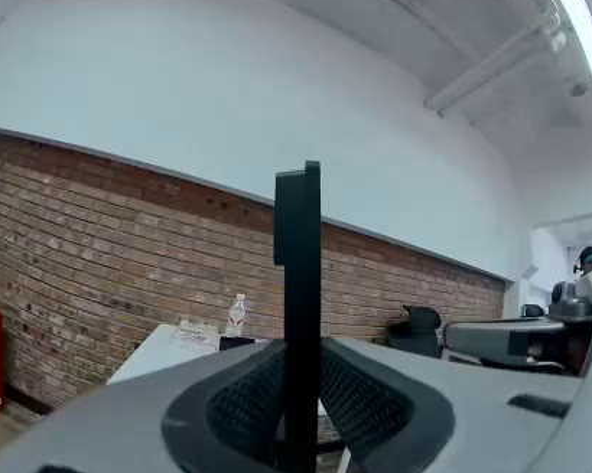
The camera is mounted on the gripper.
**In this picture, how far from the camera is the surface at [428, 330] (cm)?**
131.7

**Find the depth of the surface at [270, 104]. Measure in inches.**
42.7

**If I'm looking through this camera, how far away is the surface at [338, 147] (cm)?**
120.2

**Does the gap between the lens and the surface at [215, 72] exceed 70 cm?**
yep

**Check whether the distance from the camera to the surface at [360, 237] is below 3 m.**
yep

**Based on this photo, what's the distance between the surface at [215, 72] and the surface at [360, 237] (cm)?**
128.8

